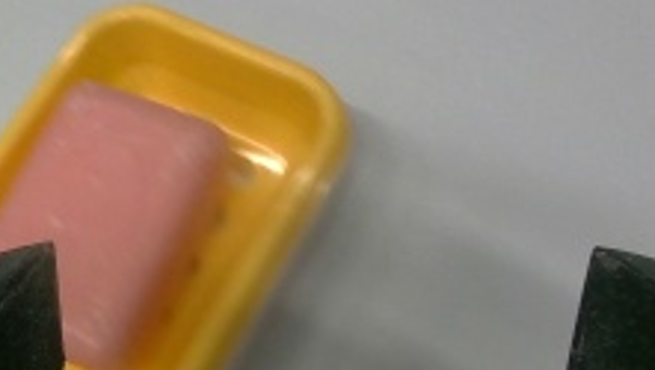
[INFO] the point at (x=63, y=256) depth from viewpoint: 162 mm
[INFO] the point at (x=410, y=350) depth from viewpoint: 194 mm
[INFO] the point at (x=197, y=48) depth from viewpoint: 200 mm
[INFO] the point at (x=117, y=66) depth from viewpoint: 209 mm
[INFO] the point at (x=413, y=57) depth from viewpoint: 238 mm
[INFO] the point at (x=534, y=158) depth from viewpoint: 221 mm
